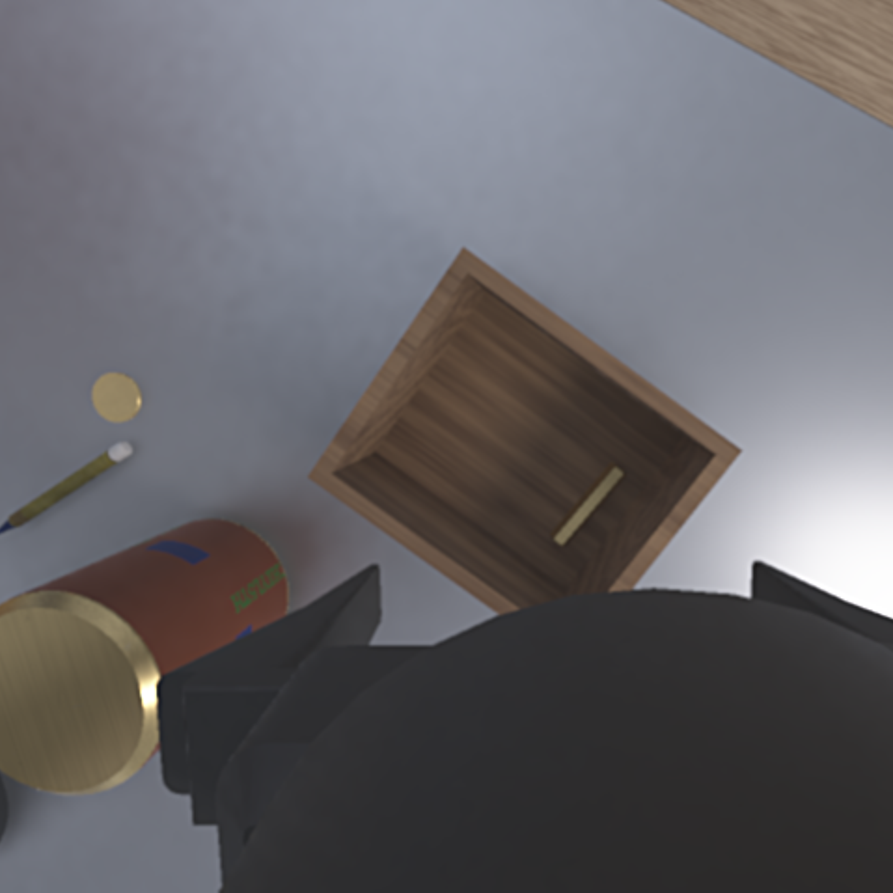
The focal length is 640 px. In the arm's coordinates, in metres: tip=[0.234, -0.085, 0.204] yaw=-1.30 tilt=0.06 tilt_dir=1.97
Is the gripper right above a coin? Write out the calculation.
Coin: pixel (116, 398)
Where the gripper would land: (561, 477)
Error right in the image ≈ -0.217 m
Error up in the image ≈ 0.040 m
Image right, in the arm's axes = (cos(yaw), sin(yaw)) = (cos(-1.30), sin(-1.30)) = (0.267, -0.964)
Image up, in the arm's axes = (-sin(yaw), cos(yaw)) = (0.964, 0.267)
Move = error right * image right + error up * image up = -0.217 * (0.267, -0.964) + 0.040 * (0.964, 0.267) = (-0.019, 0.220) m
Target = tip + move = (0.234, -0.085) + (-0.019, 0.220) = (0.215, 0.135) m
Distance to move = sqrt((-0.019)^2 + 0.220^2) = 0.221 m
Lined up (within 0.02 m)? 0.221 >= 0.02, so no
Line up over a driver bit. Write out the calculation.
Driver bit: pixel (588, 504)
Where the gripper would land: (561, 477)
Error right in the image ≈ 0.012 m
Error up in the image ≈ -0.012 m
Image right, in the arm's axes = (cos(yaw), sin(yaw)) = (cos(-1.30), sin(-1.30)) = (0.267, -0.964)
Image up, in the arm's axes = (-sin(yaw), cos(yaw)) = (0.964, 0.267)
Move = error right * image right + error up * image up = 0.012 * (0.267, -0.964) + (-0.012) * (0.964, 0.267) = (-0.008, -0.015) m
Target = tip + move = (0.234, -0.085) + (-0.008, -0.015) = (0.226, -0.100) m
Distance to move = sqrt((-0.008)^2 + (-0.015)^2) = 0.017 m
Lined up already (within 0.02 m)? 0.017 < 0.02, so yes
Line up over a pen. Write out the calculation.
Pen: pixel (66, 487)
Where the gripper would land: (561, 477)
Error right in the image ≈ -0.244 m
Error up in the image ≈ -0.004 m
Image right, in the arm's axes = (cos(yaw), sin(yaw)) = (cos(-1.30), sin(-1.30)) = (0.267, -0.964)
Image up, in the arm's axes = (-sin(yaw), cos(yaw)) = (0.964, 0.267)
Move = error right * image right + error up * image up = -0.244 * (0.267, -0.964) + (-0.004) * (0.964, 0.267) = (-0.069, 0.234) m
Target = tip + move = (0.234, -0.085) + (-0.069, 0.234) = (0.165, 0.149) m
Distance to move = sqrt((-0.069)^2 + 0.234^2) = 0.244 m
Lined up already (within 0.02 m)? 0.244 >= 0.02, so no
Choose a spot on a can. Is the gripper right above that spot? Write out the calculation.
Can: pixel (109, 651)
Where the gripper would land: (561, 477)
Error right in the image ≈ -0.150 m
Error up in the image ≈ -0.039 m
Image right, in the arm's axes = (cos(yaw), sin(yaw)) = (cos(-1.30), sin(-1.30)) = (0.267, -0.964)
Image up, in the arm's axes = (-sin(yaw), cos(yaw)) = (0.964, 0.267)
Move = error right * image right + error up * image up = -0.150 * (0.267, -0.964) + (-0.039) * (0.964, 0.267) = (-0.078, 0.134) m
Target = tip + move = (0.234, -0.085) + (-0.078, 0.134) = (0.156, 0.049) m
Distance to move = sqrt((-0.078)^2 + 0.134^2) = 0.155 m
Lined up (within 0.02 m)? 0.155 >= 0.02, so no
